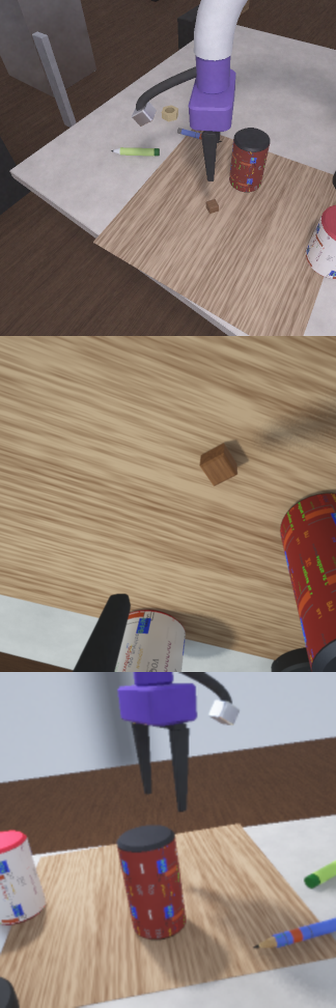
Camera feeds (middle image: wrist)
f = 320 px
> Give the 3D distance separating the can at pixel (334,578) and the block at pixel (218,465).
3.9 inches
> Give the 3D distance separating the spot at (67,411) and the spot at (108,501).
2.9 inches
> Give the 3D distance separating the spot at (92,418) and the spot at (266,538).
6.5 inches
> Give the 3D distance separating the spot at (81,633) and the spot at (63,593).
2.7 inches
